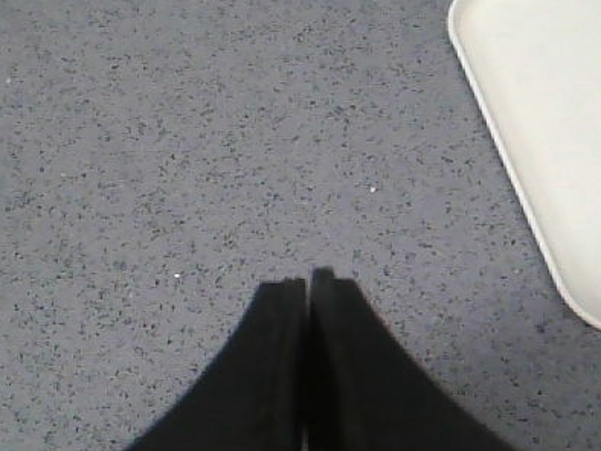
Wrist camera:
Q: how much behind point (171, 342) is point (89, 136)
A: 69 mm.
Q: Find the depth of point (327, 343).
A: 100 mm.
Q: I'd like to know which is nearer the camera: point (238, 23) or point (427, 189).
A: Point (427, 189).
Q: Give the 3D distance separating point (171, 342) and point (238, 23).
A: 204 mm.
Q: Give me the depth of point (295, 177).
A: 412 mm.
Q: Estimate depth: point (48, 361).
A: 403 mm.
